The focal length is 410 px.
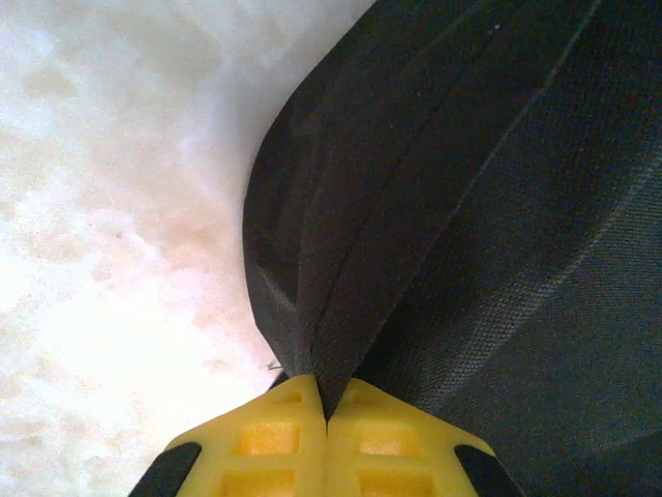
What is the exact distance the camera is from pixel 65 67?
5.22 inches

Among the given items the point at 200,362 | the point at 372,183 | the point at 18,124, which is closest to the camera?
the point at 372,183

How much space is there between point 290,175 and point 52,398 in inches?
5.10

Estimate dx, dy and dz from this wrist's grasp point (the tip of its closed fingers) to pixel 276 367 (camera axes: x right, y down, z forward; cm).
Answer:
(-2.4, 2.1, 10.2)

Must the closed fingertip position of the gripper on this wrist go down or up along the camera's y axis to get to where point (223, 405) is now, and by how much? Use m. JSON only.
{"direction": "down", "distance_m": 0.038}

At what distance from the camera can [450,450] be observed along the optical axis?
0.204ft

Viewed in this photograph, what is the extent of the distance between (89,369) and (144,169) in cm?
8.4

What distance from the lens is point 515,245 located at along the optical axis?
0.345 feet

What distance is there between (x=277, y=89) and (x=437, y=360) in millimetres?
118

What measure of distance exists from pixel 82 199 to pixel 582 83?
16.3cm

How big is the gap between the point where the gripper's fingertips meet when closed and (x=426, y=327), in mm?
30

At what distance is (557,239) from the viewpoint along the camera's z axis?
0.10 meters

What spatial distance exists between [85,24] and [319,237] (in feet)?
0.36

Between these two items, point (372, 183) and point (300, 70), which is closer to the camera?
point (372, 183)

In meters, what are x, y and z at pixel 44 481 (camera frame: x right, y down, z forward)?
(-0.117, 0.096, 0.169)

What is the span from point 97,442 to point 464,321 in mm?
164

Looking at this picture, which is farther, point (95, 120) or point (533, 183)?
point (95, 120)

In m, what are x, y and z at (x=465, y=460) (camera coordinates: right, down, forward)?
(0.021, 0.031, 0.060)

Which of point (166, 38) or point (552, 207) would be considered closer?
point (552, 207)

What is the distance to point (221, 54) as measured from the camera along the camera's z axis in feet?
0.49

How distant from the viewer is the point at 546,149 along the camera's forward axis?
0.11m

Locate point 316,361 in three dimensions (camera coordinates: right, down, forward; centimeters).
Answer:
(-0.2, 2.2, 8.3)

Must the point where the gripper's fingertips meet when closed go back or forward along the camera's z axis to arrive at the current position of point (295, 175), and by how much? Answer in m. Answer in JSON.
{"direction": "forward", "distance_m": 0.057}

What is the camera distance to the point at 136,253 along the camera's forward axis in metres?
0.16

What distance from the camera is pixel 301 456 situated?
2.40 inches

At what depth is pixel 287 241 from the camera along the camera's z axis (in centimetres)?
14.6

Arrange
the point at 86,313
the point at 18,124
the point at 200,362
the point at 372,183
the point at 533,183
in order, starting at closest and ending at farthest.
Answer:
the point at 372,183 < the point at 533,183 < the point at 18,124 < the point at 86,313 < the point at 200,362
